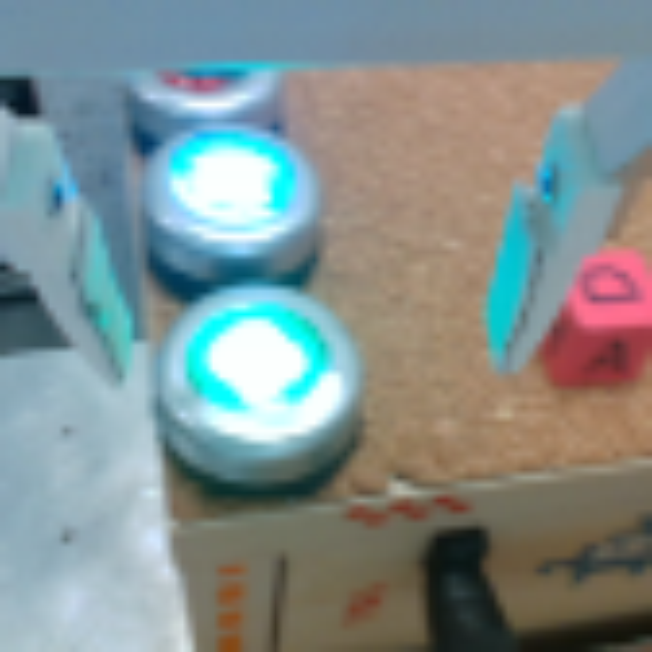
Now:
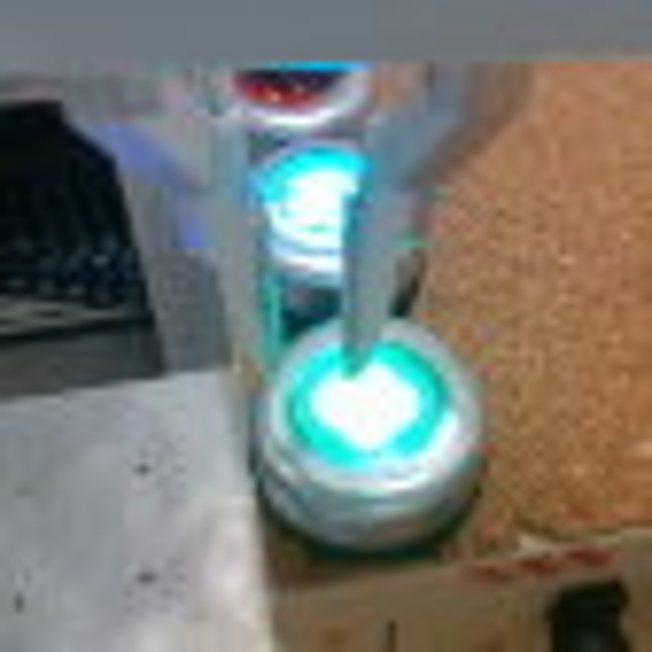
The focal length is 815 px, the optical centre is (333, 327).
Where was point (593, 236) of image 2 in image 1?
[476, 226]
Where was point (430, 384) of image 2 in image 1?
[315, 346]
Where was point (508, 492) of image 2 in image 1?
[382, 444]
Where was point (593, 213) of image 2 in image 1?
[479, 206]
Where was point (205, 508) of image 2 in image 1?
[124, 473]
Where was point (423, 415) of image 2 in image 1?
[307, 372]
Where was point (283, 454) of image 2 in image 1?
[181, 402]
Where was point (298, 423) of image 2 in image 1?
[196, 377]
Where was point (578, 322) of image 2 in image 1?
[455, 301]
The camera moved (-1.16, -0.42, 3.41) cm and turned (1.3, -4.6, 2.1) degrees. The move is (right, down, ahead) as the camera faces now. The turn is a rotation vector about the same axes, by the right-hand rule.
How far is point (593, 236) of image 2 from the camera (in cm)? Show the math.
Same point in image 1: (476, 226)
Lens distortion: small
With the camera's turn undone = (476, 226) rotated by (-1.3, 4.6, -2.1) degrees = (541, 237)
Shift in x = 541 - 593 = -52 px
Pixels from centre = 541 - 333 = 208 px
Depth = (focal length · move right - pixels from centre · move ahead) / shift = (815 · (-1.16) - 208 · 3.41) / (-52) = (-945.4 - 709.28) / (-52) = -1654.68 / (-52) = 31.8 cm
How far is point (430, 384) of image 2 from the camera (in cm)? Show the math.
Same point in image 1: (315, 346)
Lens distortion: small
With the camera's turn undone = (315, 346) rotated by (-1.3, 4.6, -2.1) degrees = (382, 364)
Shift in x = 382 - 430 = -48 px
Pixels from centre = 382 - 333 = 49 px
Depth = (focal length · move right - pixels from centre · move ahead) / shift = (815 · (-1.16) - 49 · 3.41) / (-48) = (-945.4 - 167.09) / (-48) = -1112.49 / (-48) = 23.2 cm
